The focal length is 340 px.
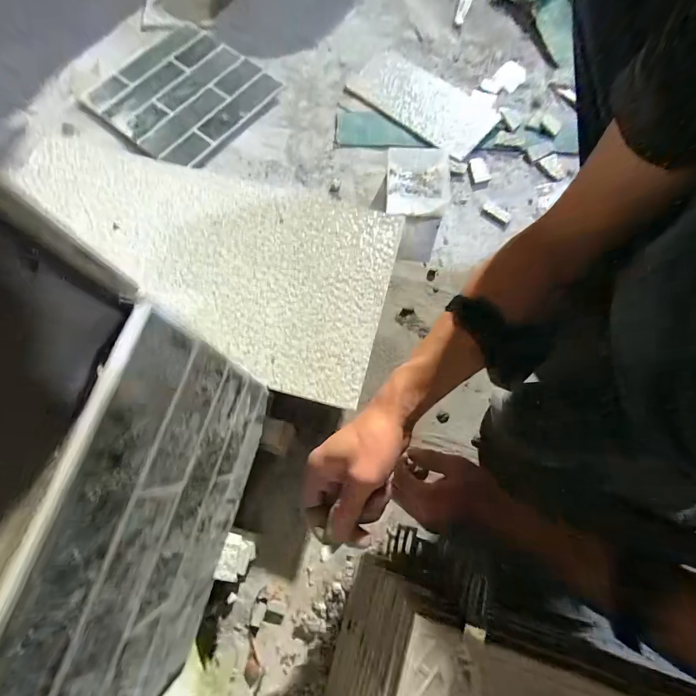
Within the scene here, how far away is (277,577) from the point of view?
458mm

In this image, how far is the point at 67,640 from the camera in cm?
17.2

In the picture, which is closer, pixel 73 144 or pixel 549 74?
pixel 73 144

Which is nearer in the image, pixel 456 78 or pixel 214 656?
pixel 214 656

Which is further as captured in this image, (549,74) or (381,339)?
(549,74)

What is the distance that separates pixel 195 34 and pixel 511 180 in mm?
760

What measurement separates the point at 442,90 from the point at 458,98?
0.04 metres

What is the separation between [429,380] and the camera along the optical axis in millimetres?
334

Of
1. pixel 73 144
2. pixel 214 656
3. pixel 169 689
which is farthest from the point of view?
pixel 73 144

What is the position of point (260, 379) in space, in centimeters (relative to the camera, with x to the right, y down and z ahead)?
(-11.1, 4.0, 43.0)

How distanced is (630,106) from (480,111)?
0.43 metres

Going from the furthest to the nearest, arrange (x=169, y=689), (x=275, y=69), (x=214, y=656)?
1. (x=275, y=69)
2. (x=214, y=656)
3. (x=169, y=689)

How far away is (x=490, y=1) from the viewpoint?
76.8 centimetres

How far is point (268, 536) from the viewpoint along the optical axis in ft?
1.56

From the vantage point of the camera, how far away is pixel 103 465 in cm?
16.9

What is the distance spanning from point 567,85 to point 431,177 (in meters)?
0.39

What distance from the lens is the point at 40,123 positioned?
0.67 m

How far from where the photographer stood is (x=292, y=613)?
17.49 inches

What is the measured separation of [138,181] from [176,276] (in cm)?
18.9

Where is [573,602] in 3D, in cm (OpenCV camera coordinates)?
(19.8, 22.3, 29.8)

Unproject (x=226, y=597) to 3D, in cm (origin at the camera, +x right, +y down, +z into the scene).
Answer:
(-15.8, 32.4, 44.1)

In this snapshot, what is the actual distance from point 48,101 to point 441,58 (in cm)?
81.7

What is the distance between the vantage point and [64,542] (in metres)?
0.15
